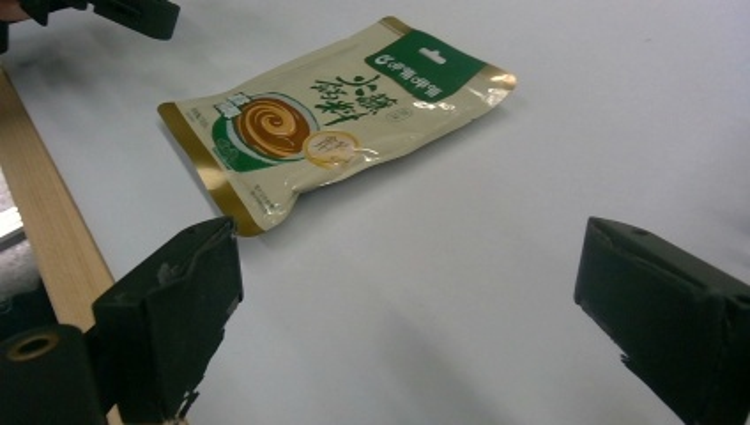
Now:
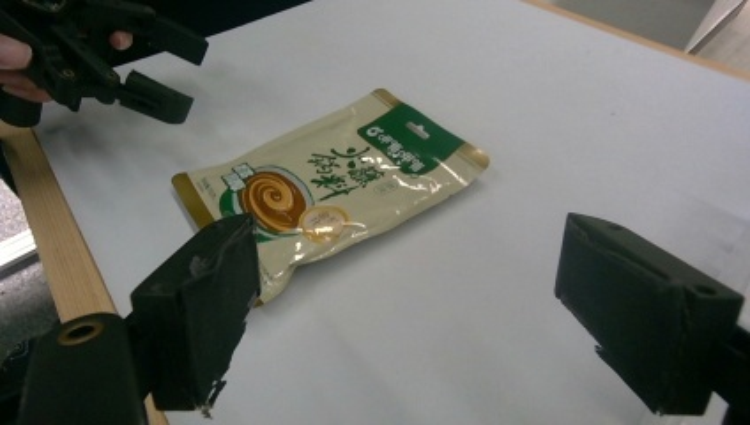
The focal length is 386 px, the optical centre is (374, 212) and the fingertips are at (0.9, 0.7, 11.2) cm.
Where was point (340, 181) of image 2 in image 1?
[348, 107]
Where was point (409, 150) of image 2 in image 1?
[424, 76]
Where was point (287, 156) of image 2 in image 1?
[288, 83]
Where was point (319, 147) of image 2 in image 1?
[323, 75]
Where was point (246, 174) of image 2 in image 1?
[242, 102]
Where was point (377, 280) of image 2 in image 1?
[392, 210]
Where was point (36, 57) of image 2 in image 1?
out of view
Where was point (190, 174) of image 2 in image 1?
[178, 104]
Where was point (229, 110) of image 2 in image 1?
[223, 41]
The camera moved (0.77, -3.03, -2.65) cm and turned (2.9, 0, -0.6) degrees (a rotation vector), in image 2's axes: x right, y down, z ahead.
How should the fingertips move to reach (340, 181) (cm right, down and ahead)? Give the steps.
Match in image 1: (348, 107)
Lens distortion: small
Without the rotation = (348, 107) rotated by (-2.9, 0, 0.6) degrees = (349, 127)
Disparity in y = 127 - 181 = -54 px
Pixels from centre = 127 - 212 = -85 px
Depth = (focal length * move down - pixels from centre * move ahead) / disparity = (386 * (-3.03) - (-85) * (-2.65)) / (-54) = (-1169.58 - 225.25) / (-54) = -1394.83 / (-54) = 25.8 cm
Right of the camera = (x - centre x) * depth / focal length = (340 - 374) * 25.8 / 386 = -2.3 cm
Down from the camera = (y - centre y) * depth / focal length = (181 - 212) * 25.8 / 386 = -2.1 cm
From the fingertips = (right, down, depth) - fingertips = (-2.3, -2.1, 25.8) - (0.9, 0.7, 11.2) = (-3.2, -2.8, 14.6) cm
Between the fingers? no
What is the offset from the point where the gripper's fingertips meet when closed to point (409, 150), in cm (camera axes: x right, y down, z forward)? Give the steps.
Match in image 1: (424, 76)
Lens distortion: small
Without the rotation = (424, 76) rotated by (-2.9, 0, 0.6) degrees = (424, 98)
Disparity in y = 98 - 150 = -52 px
Pixels from centre = 98 - 212 = -114 px
Depth = (focal length * move down - pixels from centre * move ahead) / disparity = (386 * (-3.03) - (-114) * (-2.65)) / (-52) = (-1169.58 - 302.1) / (-52) = -1471.68 / (-52) = 28.3 cm
Right of the camera = (x - centre x) * depth / focal length = (409 - 374) * 28.3 / 386 = 2.6 cm
Down from the camera = (y - centre y) * depth / focal length = (150 - 212) * 28.3 / 386 = -4.5 cm
From the fingertips = (right, down, depth) - fingertips = (2.6, -4.5, 28.3) - (0.9, 0.7, 11.2) = (1.7, -5.2, 17.1) cm
Between the fingers? no
